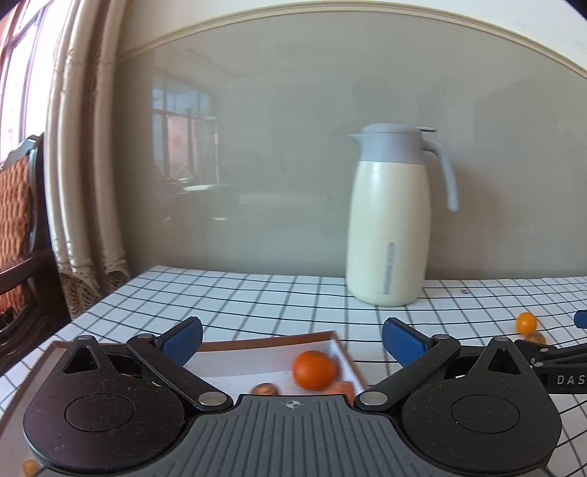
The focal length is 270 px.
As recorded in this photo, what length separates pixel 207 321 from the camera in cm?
38.2

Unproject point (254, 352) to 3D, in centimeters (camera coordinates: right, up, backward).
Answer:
(-4.0, -10.2, -26.8)

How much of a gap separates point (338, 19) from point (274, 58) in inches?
6.32

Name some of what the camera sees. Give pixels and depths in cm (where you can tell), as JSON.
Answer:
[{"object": "white box", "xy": [341, 352], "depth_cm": 25.6}, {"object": "small orange fruit", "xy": [527, 322]}, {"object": "cream thermos", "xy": [391, 220], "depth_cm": 37.0}, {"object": "wooden chair", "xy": [15, 228]}, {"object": "round orange fruit", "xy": [314, 369], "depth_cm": 24.5}, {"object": "checked tablecloth", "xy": [257, 297], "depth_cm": 45.4}]

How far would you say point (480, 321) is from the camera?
0.342 metres

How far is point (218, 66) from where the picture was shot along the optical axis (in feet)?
1.532

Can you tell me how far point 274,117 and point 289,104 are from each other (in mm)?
39

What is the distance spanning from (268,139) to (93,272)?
503mm

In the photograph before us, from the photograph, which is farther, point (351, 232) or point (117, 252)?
point (117, 252)

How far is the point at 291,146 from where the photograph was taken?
1.627 ft

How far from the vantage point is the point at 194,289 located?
48.1 cm

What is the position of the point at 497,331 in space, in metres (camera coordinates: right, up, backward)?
(0.301, -0.115, -0.311)

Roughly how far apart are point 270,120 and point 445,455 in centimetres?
54.5

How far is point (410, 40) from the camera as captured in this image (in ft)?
1.262

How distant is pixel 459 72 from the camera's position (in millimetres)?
385

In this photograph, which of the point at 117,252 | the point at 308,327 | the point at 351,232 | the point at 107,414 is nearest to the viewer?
the point at 107,414

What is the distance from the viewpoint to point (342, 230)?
525 mm

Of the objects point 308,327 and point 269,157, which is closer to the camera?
point 308,327
